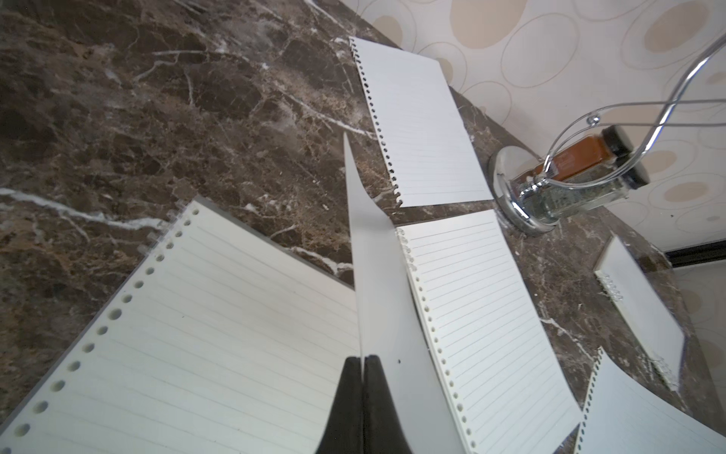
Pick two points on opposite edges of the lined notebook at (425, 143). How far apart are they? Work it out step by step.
Real size ≈ 25.2 cm
Opposite edges: (391, 47), (446, 203)
Apparent size = √((446 − 391)² + (203 − 47)²) = 165 px
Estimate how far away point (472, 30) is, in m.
0.409
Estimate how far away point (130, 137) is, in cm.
20.0
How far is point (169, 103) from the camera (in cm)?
22.2
